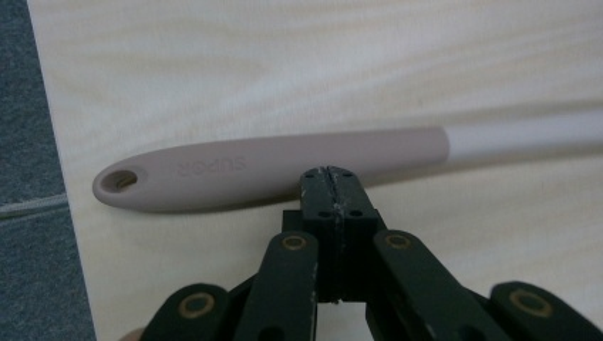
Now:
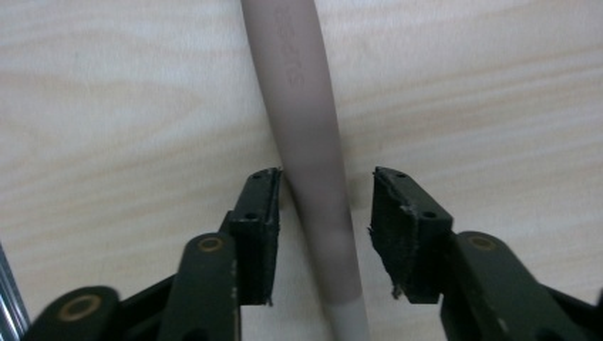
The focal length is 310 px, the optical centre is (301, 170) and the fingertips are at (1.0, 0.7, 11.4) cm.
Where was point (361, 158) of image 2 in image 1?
[404, 112]
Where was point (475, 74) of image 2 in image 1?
[488, 42]
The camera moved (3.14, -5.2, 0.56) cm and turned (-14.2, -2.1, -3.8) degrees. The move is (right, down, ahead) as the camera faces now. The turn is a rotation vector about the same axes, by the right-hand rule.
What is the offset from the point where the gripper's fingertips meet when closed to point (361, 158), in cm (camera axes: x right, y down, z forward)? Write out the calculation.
In image 1: (404, 112)
Lens distortion: small
Corrected for the turn = (404, 112) rotated by (14.2, 2.1, 3.8) degrees = (432, 34)
Disparity in y = 34 - 158 = -124 px
Pixels from centre = 34 - 170 = -136 px
Depth = (focal length * move down - pixels from centre * move ahead) / disparity = (310 * (-5.2) - (-136) * 0.56) / (-124) = (-1612 - (-76.16)) / (-124) = -1535.84 / (-124) = 12.4 cm
Right of the camera = (x - centre x) * depth / focal length = (361 - 301) * 12.4 / 310 = 2.4 cm
Down from the camera = (y - centre y) * depth / focal length = (158 - 170) * 12.4 / 310 = -0.5 cm
Offset = (right, down, depth) - fingertips = (2.4, -0.5, 12.4) - (1.0, 0.7, 11.4) = (1.4, -1.2, 1.0) cm
Would the fingertips close on that exact spot? maybe
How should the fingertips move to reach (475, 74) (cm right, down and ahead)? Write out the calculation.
In image 1: (488, 42)
Lens distortion: small
Corrected for the turn = (488, 42) rotated by (14.2, 2.1, 3.8) degrees = (546, -49)
Disparity in y = -49 - 74 = -123 px
Pixels from centre = -49 - 170 = -219 px
Depth = (focal length * move down - pixels from centre * move ahead) / disparity = (310 * (-5.2) - (-219) * 0.56) / (-123) = (-1612 - (-122.64)) / (-123) = -1489.36 / (-123) = 12.1 cm
Right of the camera = (x - centre x) * depth / focal length = (475 - 301) * 12.1 / 310 = 6.8 cm
Down from the camera = (y - centre y) * depth / focal length = (74 - 170) * 12.1 / 310 = -3.7 cm
Offset = (right, down, depth) - fingertips = (6.8, -3.7, 12.1) - (1.0, 0.7, 11.4) = (5.8, -4.4, 0.7) cm
Would the fingertips close on that exact spot? no
